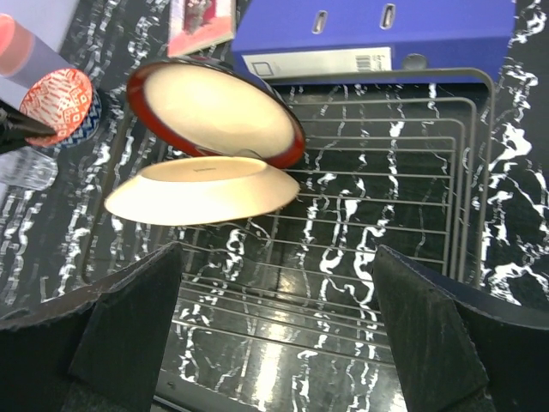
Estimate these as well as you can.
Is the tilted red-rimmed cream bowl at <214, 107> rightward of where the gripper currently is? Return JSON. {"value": false}
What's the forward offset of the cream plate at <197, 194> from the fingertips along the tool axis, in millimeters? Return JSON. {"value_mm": 115}
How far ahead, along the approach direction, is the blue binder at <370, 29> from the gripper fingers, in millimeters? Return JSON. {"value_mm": 313}
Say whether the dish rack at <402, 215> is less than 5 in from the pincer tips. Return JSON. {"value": false}
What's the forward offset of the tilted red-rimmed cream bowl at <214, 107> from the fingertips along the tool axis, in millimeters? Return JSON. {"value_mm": 229}
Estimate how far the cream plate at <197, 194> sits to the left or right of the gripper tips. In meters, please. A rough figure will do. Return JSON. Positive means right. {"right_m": -0.07}
